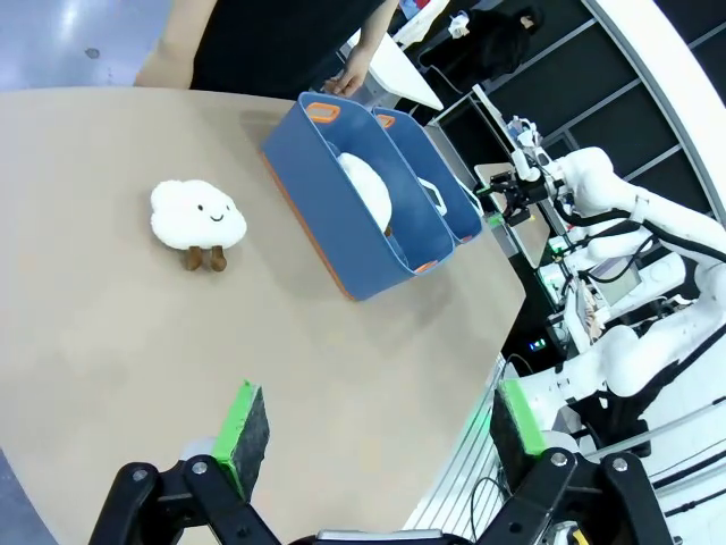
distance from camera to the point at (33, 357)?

0.22 m

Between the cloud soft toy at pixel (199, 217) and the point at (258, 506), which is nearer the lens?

the point at (258, 506)

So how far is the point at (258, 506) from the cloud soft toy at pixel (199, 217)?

0.26 m

